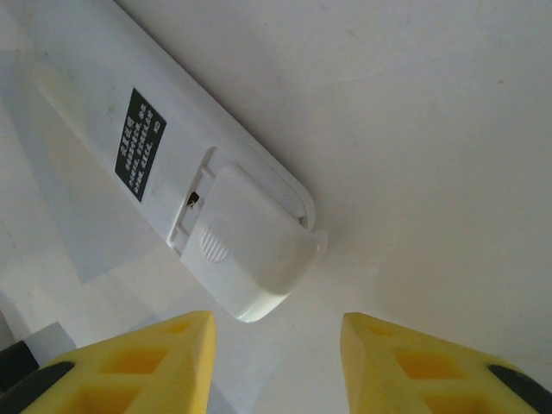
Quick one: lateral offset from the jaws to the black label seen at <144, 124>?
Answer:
0.04 meters left
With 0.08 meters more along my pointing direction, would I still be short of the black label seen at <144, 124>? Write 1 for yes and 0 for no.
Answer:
0
